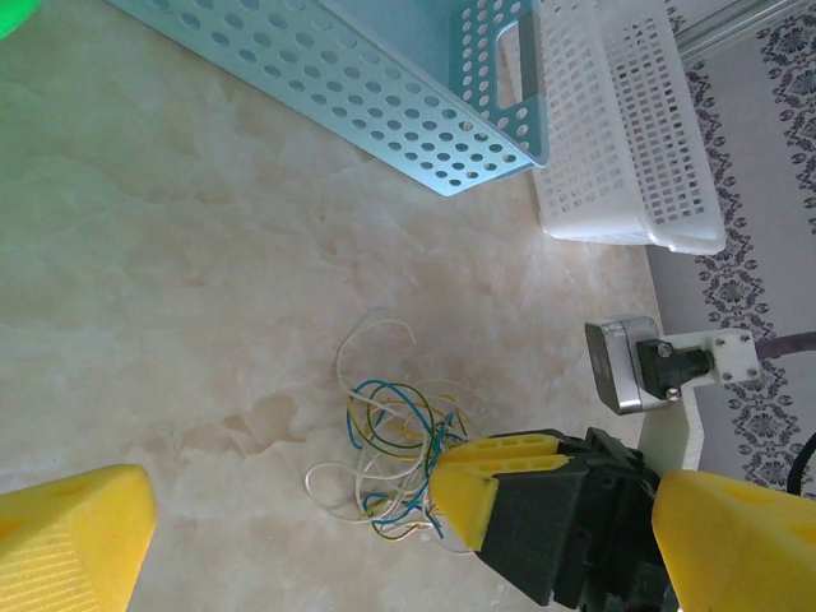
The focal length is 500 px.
estimated depth of the white basket seen at (627, 179): 15.3in
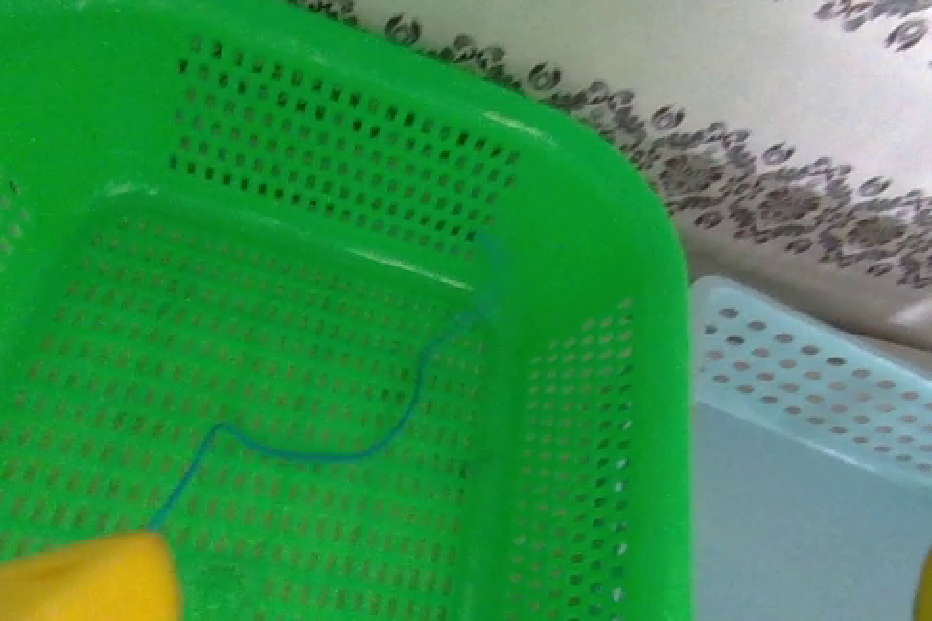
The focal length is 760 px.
estimated depth of the green basket seen at (217, 200): 12.5in
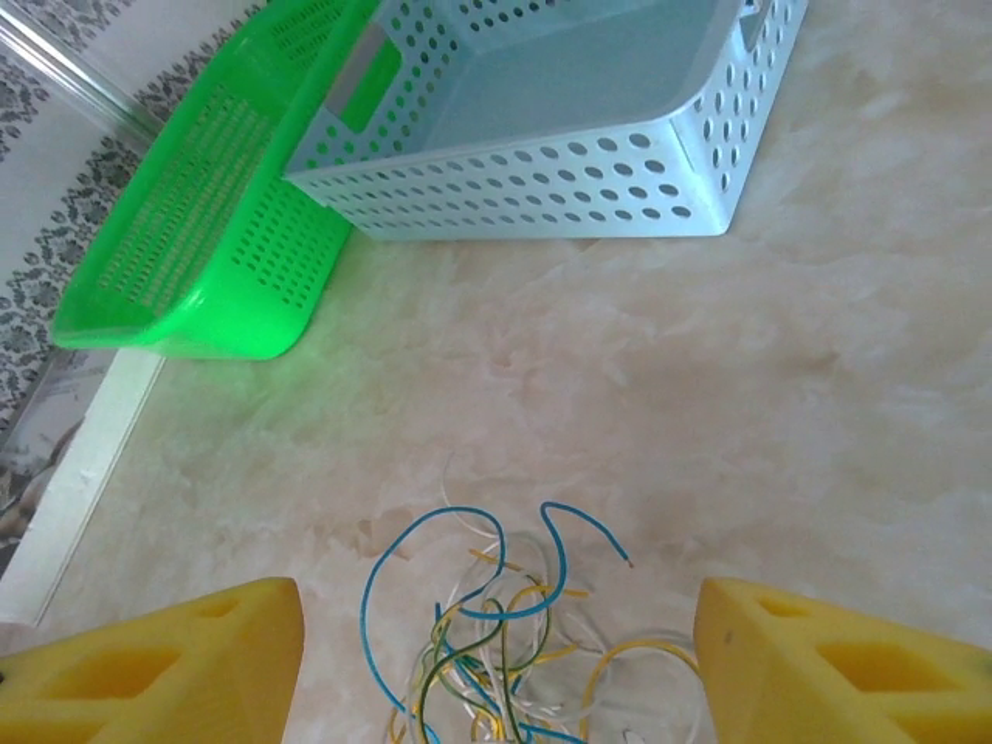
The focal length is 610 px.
estimated depth of the white basket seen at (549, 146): 10.4in
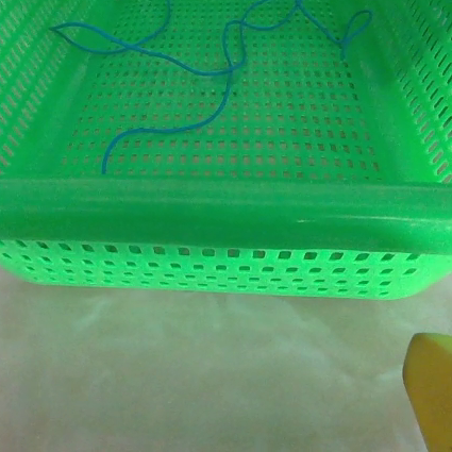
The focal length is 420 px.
estimated depth of the green basket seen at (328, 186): 3.3in
